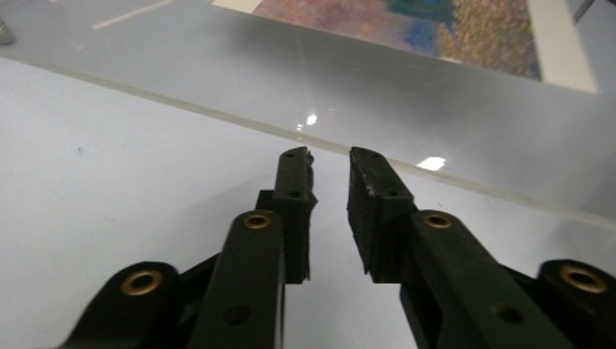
The camera sees pixel (131, 71) at a depth of 6.2 in.
Measured in 3D, the distance from pixel (161, 80) to pixel (100, 34) is 1.8 in.
The camera depth at pixel (161, 80) is 6.3 in.
